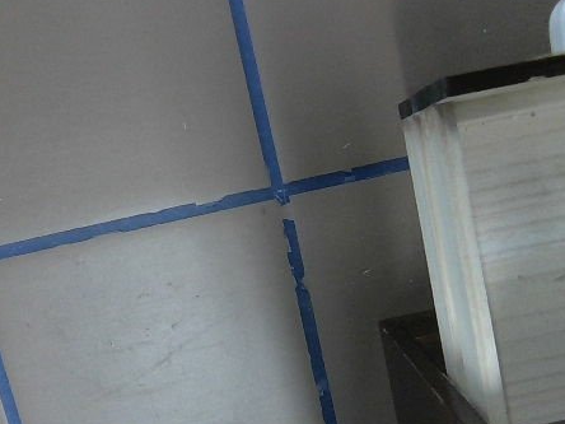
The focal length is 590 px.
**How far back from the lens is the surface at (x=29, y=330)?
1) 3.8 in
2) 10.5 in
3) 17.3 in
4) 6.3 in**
3) 17.3 in

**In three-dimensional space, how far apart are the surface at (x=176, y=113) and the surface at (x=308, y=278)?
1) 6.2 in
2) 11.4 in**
1) 6.2 in

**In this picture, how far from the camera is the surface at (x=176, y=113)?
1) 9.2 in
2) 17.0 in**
2) 17.0 in

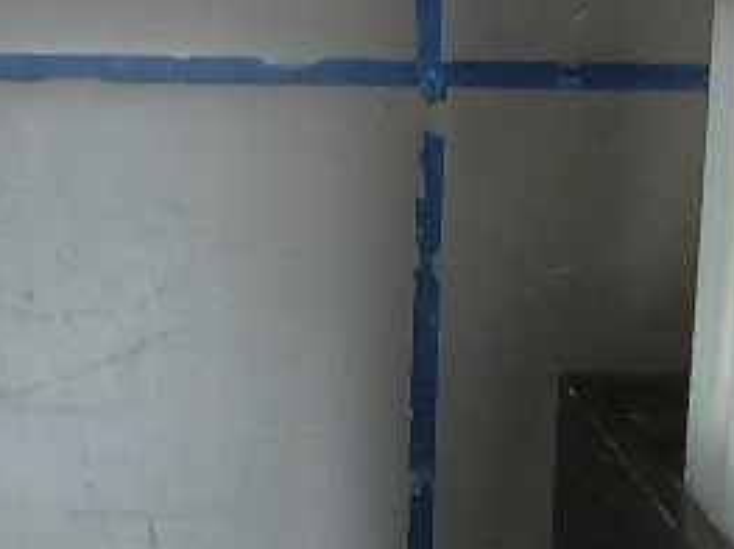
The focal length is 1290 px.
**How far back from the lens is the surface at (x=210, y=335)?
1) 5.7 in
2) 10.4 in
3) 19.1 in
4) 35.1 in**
3) 19.1 in

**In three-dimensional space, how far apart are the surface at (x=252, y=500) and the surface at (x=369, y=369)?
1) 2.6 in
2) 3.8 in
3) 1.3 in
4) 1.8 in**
1) 2.6 in

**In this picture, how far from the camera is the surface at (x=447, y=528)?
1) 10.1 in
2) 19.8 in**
2) 19.8 in

